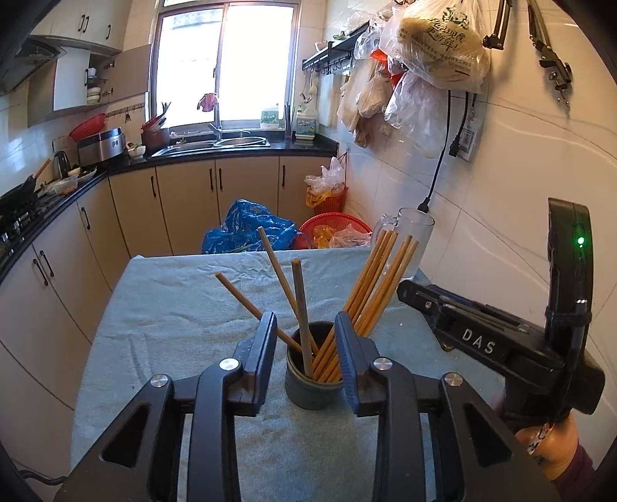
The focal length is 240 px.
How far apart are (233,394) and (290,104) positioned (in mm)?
1902

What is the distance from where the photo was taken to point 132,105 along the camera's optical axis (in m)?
1.157

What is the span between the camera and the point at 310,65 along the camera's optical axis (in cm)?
121.8

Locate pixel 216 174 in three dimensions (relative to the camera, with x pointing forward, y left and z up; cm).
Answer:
(121.9, 51.1, 46.9)

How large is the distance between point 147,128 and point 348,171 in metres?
1.374

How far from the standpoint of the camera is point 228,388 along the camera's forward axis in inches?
2.77

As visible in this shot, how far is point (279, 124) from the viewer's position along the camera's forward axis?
1.624 m

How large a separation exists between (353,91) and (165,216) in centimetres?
125.9

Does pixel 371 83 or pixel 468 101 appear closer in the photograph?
pixel 468 101

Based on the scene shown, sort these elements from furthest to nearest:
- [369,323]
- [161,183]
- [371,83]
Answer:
[161,183]
[371,83]
[369,323]

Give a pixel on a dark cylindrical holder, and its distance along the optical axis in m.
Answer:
(313, 390), 0.222 m

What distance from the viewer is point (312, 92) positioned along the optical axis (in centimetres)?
139.9

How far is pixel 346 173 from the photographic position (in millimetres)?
1217

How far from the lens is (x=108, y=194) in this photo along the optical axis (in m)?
1.034

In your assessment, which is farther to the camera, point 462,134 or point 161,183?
point 161,183

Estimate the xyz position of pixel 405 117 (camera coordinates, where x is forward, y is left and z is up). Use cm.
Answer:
(52.6, -26.9, 38.0)

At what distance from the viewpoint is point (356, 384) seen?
7.5 cm

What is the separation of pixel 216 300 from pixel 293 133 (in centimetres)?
156.6
